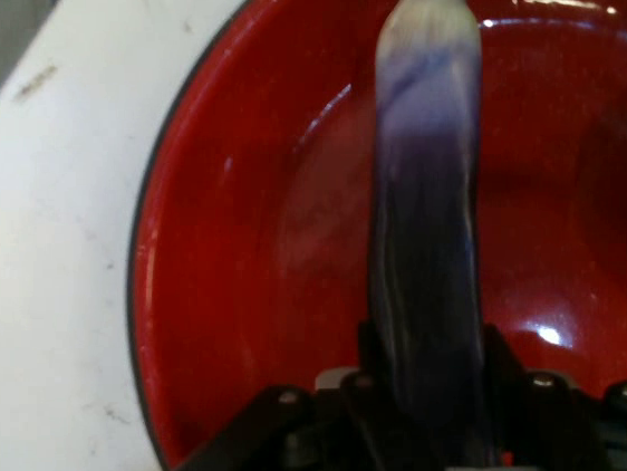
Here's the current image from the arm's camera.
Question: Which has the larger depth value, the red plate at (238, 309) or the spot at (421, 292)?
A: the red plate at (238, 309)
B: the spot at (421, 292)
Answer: A

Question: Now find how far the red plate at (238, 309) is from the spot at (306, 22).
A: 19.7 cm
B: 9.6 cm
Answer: B

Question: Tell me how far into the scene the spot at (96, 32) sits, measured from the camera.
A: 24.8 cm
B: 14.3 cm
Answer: A

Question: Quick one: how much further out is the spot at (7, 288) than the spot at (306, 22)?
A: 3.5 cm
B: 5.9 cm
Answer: A

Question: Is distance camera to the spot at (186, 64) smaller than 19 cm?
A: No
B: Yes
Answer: A

